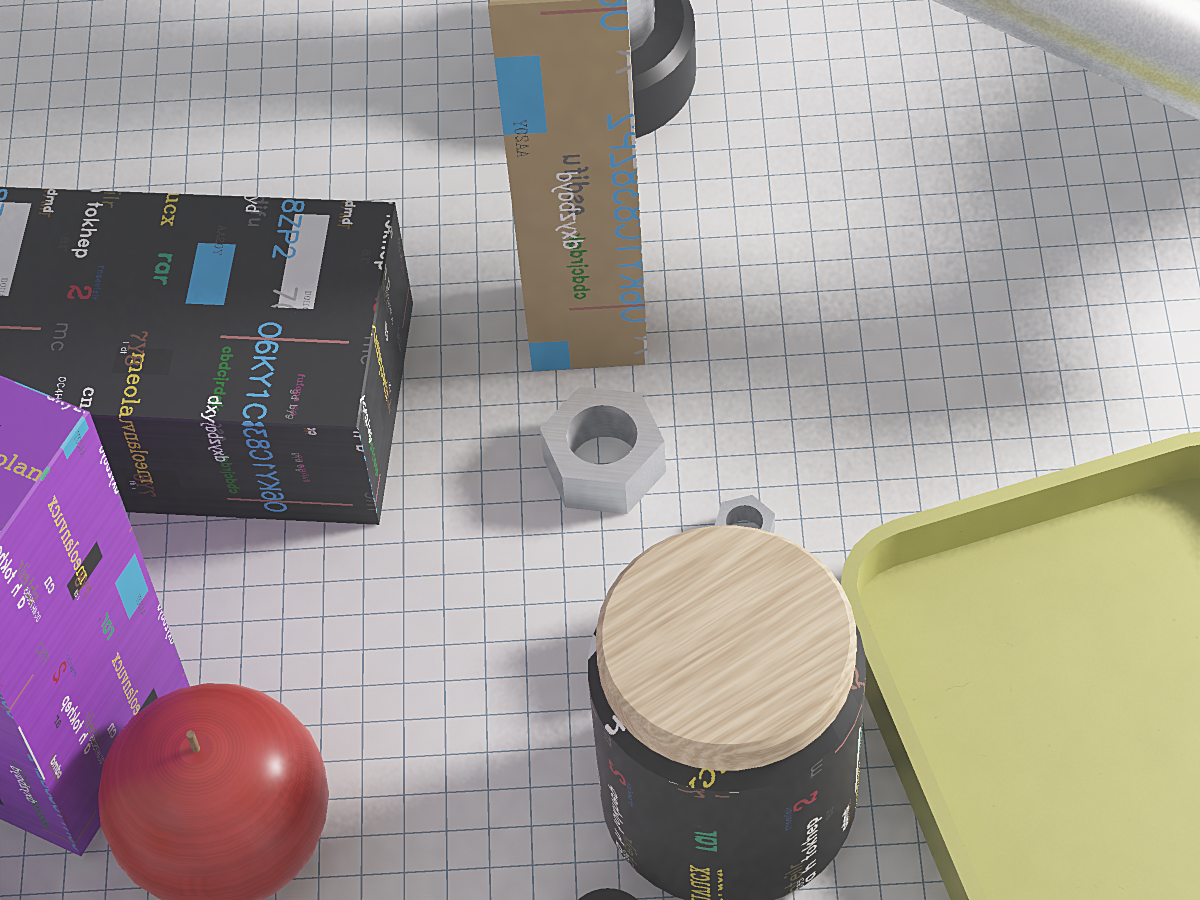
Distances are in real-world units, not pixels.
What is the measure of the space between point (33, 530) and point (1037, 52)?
475mm

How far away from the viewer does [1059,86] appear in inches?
42.02

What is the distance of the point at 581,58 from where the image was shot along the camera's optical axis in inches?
33.93

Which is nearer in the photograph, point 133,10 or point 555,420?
point 555,420

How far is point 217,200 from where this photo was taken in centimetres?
97.6

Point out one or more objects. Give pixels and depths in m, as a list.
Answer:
- jar (727, 714): 0.801 m

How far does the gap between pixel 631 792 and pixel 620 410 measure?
178 millimetres

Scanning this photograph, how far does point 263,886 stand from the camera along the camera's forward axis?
33.95 inches

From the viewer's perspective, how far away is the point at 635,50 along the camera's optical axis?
1042 mm

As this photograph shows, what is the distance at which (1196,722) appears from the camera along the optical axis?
2.991 ft

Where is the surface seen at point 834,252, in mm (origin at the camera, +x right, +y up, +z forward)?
(88, 74, 1029)

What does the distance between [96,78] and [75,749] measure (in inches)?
12.99

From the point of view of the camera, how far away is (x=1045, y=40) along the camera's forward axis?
895 mm

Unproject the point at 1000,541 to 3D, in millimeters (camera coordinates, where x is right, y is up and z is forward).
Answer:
(139, -32, 953)

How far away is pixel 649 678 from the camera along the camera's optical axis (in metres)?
0.81

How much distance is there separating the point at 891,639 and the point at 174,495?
0.26 meters

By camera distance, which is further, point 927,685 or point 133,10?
point 133,10

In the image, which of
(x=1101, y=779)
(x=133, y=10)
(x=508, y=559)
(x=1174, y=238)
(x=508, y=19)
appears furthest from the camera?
(x=133, y=10)
